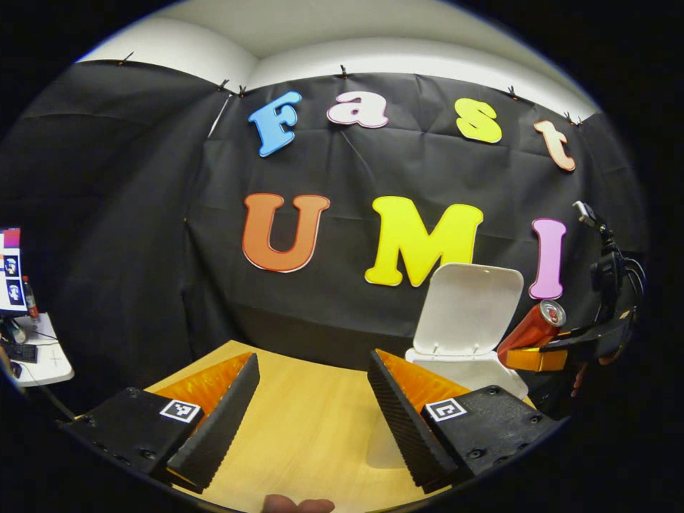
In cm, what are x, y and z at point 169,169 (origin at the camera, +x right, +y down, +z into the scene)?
(-61.0, -36.4, 59.2)

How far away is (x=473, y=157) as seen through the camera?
650mm

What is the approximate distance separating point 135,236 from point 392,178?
34.43 inches

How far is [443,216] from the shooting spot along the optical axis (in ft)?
2.15

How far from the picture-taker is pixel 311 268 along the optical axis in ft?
2.36

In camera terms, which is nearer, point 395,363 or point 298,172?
point 395,363

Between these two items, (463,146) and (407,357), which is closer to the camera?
(407,357)

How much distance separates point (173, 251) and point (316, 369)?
683mm

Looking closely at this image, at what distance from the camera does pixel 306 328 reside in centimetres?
71.1

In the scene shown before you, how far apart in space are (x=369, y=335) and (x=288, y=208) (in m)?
0.55

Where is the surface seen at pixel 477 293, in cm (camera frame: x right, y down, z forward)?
(22.8, 6.8, 33.1)

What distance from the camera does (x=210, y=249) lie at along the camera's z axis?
28.23 inches

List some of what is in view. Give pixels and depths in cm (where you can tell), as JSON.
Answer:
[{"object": "cabled stand", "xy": [605, 268]}, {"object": "wooden desk", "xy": [306, 427], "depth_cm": 37.6}, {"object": "bin", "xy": [477, 370], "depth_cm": 33.6}, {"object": "small white side table", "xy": [42, 360]}]

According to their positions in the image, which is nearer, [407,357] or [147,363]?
[407,357]

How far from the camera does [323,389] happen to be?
54.3 cm

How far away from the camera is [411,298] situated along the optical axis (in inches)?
26.42

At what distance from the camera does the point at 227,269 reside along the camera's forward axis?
2.426ft
